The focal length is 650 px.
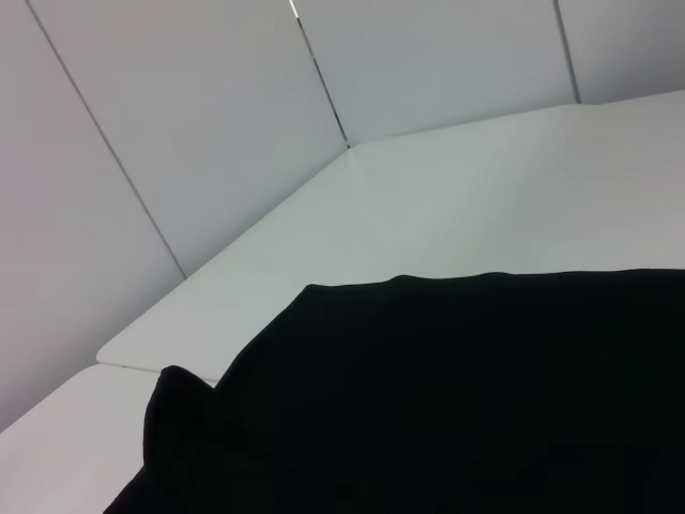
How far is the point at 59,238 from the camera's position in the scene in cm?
78.8

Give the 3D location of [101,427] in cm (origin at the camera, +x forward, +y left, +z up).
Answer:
(61.6, 23.3, -15.8)

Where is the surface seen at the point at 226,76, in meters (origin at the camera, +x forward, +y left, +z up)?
(0.937, 0.176, 0.264)

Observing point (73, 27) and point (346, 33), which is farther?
point (346, 33)

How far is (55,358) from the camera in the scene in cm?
79.4

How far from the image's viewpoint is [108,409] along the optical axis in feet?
2.103

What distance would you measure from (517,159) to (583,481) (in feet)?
1.675

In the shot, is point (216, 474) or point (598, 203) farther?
point (598, 203)

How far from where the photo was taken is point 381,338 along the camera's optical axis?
54.9 cm

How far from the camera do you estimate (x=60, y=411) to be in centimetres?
68.0

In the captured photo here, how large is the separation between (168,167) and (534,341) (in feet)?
1.932

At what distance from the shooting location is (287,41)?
3.321 feet

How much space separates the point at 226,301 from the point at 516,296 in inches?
14.34

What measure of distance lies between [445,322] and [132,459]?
28.5 cm

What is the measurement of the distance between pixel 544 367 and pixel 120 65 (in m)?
0.651

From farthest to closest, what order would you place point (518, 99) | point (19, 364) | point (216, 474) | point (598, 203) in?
point (518, 99), point (19, 364), point (598, 203), point (216, 474)

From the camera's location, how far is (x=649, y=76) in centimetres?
81.9

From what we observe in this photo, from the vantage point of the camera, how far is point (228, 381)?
58.4 cm

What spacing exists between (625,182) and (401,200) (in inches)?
10.84

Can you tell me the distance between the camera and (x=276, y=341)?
616 mm

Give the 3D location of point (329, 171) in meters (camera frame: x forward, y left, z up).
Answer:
(1.060, 0.032, 0.144)

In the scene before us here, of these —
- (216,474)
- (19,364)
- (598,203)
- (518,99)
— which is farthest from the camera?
(518,99)
